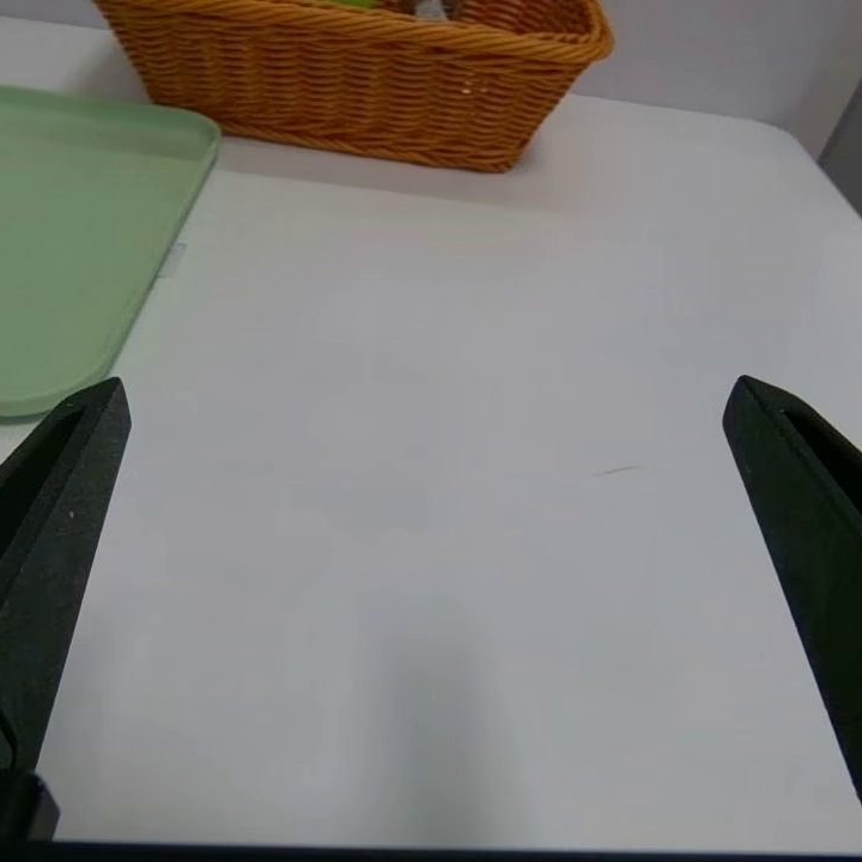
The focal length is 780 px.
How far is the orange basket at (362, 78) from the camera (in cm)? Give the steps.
Actual span ≈ 24.4 cm
Edge pixels: (144, 86), (570, 86)
Apparent span = 570 - 144 = 426 px
Depth = focal length · actual span / apparent span = 780 · 24.4 / 426 = 44.7 cm
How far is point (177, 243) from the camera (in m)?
0.380
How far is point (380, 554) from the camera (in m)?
0.257
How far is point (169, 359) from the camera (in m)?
0.317
